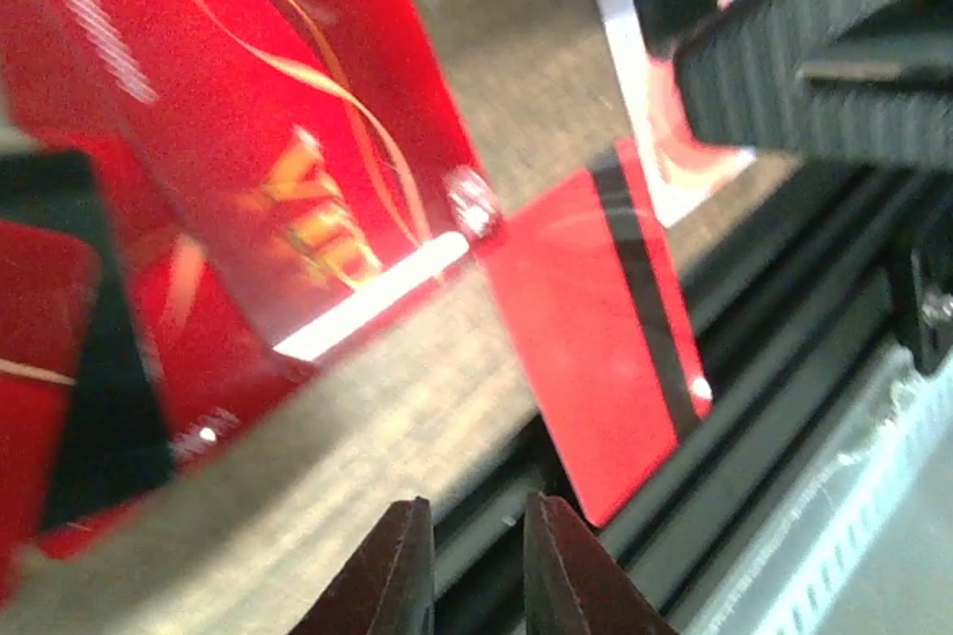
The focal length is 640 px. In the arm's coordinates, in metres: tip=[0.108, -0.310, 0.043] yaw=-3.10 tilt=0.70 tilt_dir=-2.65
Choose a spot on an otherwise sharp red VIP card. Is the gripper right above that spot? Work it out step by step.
Otherwise sharp red VIP card: at (21, 282)
Going straight down, the gripper lands at: (366, 460)
Gap right in the picture ≈ -0.051 m
Gap up in the picture ≈ 0.039 m
Picture right, in the arm's axes = (cos(yaw), sin(yaw)) = (cos(-3.10), sin(-3.10)) = (-0.999, -0.042)
Picture up, in the arm's axes = (-sin(yaw), cos(yaw)) = (0.042, -0.999)
Move = gap right × picture right + gap up × picture up = -0.051 × (-0.999, -0.042) + 0.039 × (0.042, -0.999) = (0.053, -0.037) m
Goal = tip + move = (0.108, -0.310) + (0.053, -0.037) = (0.161, -0.347) m
Length of the move = √(0.053² + (-0.037)²) = 0.065 m
Lined up (within 0.02 m)? 0.065 ≥ 0.02, so no
